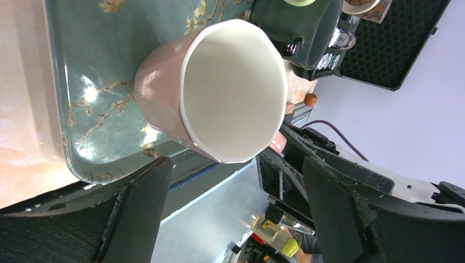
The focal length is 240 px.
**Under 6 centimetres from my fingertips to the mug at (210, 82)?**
no

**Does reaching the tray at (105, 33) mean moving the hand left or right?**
left

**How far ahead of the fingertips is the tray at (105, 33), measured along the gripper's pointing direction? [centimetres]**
8.1

